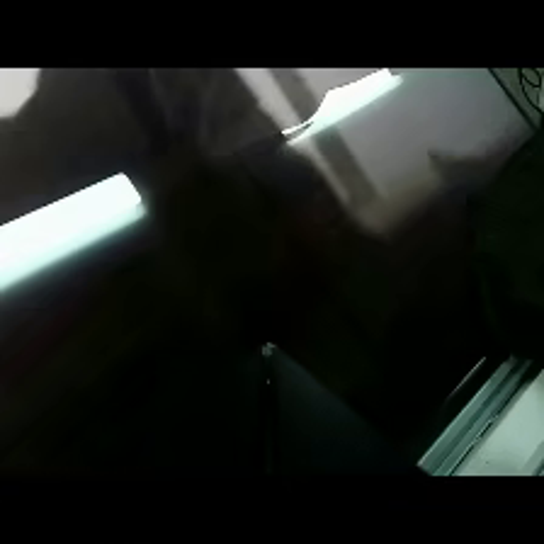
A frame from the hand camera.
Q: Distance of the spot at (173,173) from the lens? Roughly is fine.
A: roughly 62 centimeters
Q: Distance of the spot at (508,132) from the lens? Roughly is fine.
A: roughly 91 centimeters
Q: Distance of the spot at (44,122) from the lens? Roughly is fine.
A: roughly 57 centimeters
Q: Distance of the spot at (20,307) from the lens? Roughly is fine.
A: roughly 51 centimeters
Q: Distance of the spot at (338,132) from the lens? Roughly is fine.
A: roughly 74 centimeters
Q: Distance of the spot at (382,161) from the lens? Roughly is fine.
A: roughly 76 centimeters
